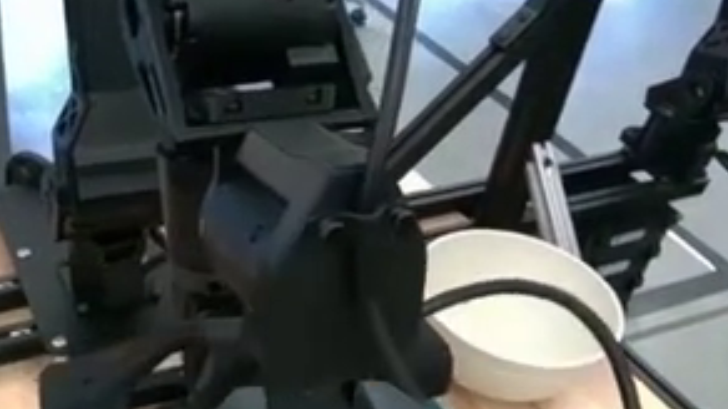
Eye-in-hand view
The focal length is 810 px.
the depth at point (270,213)?
[A] 1.0 inches
[B] 4.7 inches
[C] 2.2 inches
[D] 10.0 inches
Answer:
[D] 10.0 inches
How far from the camera would you say point (489,370) is?
[A] 68.8 inches
[B] 12.7 inches
[C] 22.4 inches
[D] 39.2 inches
Answer:
[C] 22.4 inches
Hey, which is nearer the camera, point (312,46) or point (1,330)?
[A] point (1,330)
[B] point (312,46)
Answer:
[B] point (312,46)
i need the depth for point (544,407)
[A] 43.1 inches
[B] 13.7 inches
[C] 24.3 inches
[D] 76.4 inches
Answer:
[C] 24.3 inches
Depth to point (502,240), please.
[A] 49.6 inches
[B] 26.1 inches
Answer:
[B] 26.1 inches
Depth to point (726,362), please.
[A] 78.7 inches
[B] 341.5 inches
[C] 209.4 inches
[D] 128.4 inches
Answer:
[A] 78.7 inches
